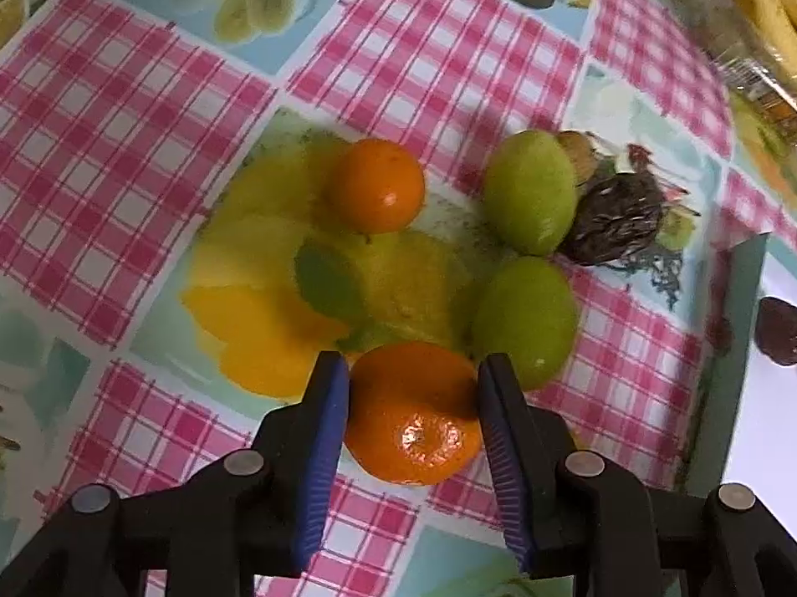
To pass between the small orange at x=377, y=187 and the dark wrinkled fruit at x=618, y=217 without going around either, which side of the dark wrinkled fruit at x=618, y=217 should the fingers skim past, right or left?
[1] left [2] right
1
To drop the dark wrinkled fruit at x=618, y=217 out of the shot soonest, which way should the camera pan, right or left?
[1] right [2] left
2
